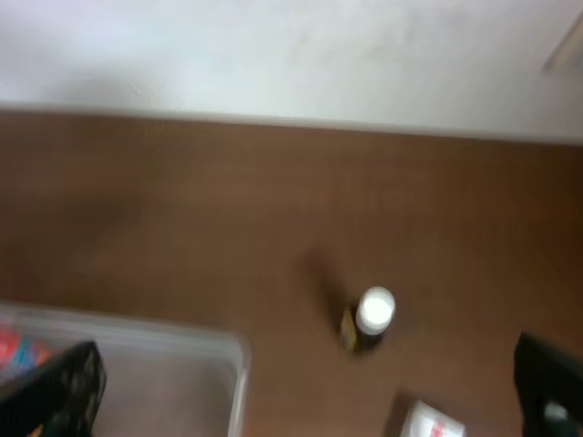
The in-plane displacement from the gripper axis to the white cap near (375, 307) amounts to 7 cm to the right and 15 cm down.
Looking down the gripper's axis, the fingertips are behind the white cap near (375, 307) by 22 cm.
